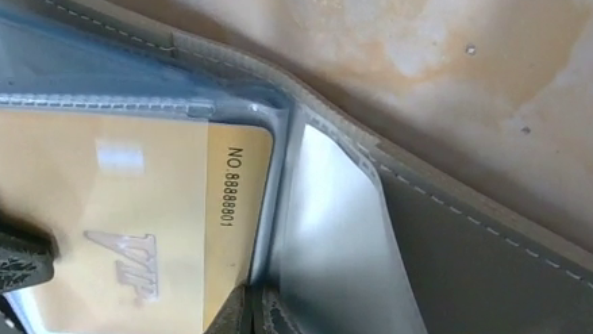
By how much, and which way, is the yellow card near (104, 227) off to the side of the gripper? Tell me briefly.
That's 3.2 centimeters left.
